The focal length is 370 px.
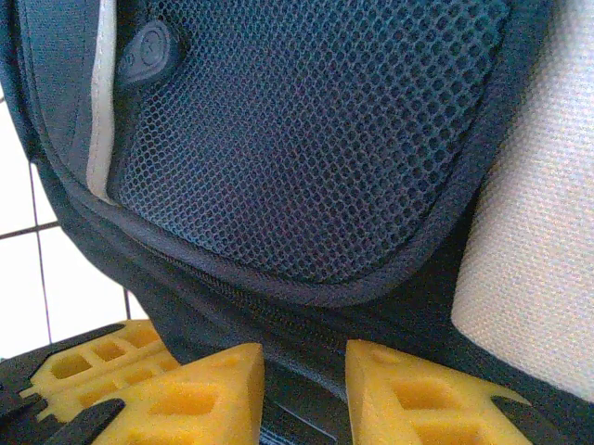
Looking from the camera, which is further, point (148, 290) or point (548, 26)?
point (148, 290)

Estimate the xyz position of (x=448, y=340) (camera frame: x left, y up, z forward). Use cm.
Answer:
(-3.2, -2.4, 7.8)

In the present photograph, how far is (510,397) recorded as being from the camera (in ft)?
0.204

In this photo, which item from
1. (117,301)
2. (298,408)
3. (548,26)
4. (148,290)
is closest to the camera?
(548,26)

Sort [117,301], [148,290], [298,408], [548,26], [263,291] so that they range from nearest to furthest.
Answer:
[548,26], [263,291], [298,408], [148,290], [117,301]

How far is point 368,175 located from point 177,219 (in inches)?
2.03

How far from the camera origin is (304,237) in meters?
0.075

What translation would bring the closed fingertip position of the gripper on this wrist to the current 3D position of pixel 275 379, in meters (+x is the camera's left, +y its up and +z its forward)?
(0.008, -0.009, 0.010)

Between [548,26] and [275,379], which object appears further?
[275,379]

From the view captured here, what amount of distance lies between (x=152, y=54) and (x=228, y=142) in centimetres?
3.2

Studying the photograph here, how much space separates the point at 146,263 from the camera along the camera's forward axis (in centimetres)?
12.2

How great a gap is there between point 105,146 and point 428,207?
0.088m

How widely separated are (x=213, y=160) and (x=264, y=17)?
0.107ft

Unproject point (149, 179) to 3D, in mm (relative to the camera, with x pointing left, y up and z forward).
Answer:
(39, 13, 98)

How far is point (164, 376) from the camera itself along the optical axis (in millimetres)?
71

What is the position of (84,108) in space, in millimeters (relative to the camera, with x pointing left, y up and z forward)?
(60, 33, 102)

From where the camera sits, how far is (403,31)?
60mm

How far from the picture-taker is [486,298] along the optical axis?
0.066 metres

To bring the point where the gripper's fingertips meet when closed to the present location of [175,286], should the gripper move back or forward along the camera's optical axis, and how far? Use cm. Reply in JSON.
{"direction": "forward", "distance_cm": 2.5}

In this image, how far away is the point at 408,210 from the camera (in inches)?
2.50

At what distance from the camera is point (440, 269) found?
7.6 cm

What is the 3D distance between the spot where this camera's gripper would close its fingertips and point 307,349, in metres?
0.003

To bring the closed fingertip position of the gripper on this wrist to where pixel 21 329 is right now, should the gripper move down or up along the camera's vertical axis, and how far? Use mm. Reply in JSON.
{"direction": "down", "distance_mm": 45}

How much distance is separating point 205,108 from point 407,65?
4.8cm

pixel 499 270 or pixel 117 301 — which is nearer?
pixel 499 270

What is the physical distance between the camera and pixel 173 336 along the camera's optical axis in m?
0.125

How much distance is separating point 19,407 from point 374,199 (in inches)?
4.21
